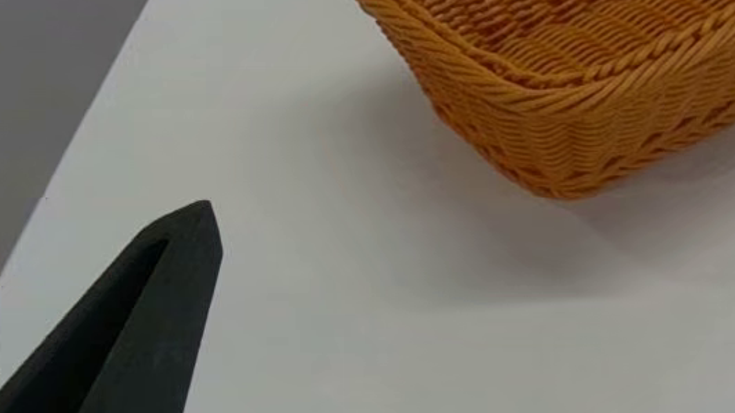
The spot at pixel (x=159, y=44) sits 59.3 cm from the camera.
Measured from the camera, the spot at pixel (x=580, y=391) is 32.9 cm away.
The spot at pixel (x=685, y=220) sits 38.8 cm from the camera.
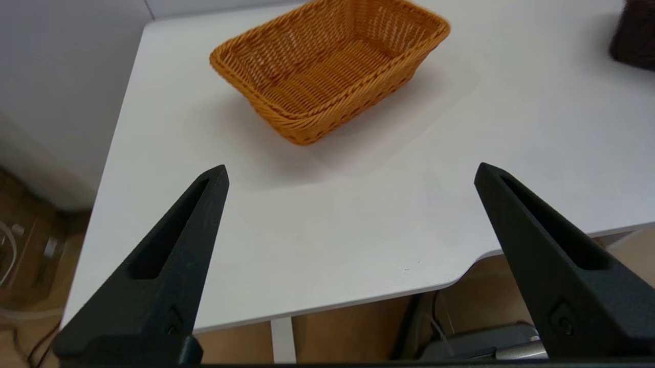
The spot at pixel (x=56, y=173) sits 95.8 cm from the camera.
Measured from the camera, the orange basket @ (x=328, y=67) is 52.4 cm away.
The spot at pixel (x=524, y=54) sits 54.7 cm from the camera.
